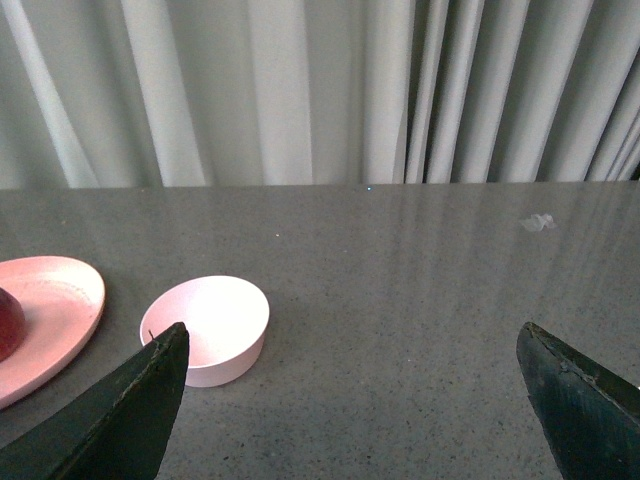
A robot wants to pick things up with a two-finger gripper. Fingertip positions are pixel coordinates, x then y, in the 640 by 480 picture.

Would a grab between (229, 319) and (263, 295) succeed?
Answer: Yes

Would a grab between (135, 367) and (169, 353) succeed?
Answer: Yes

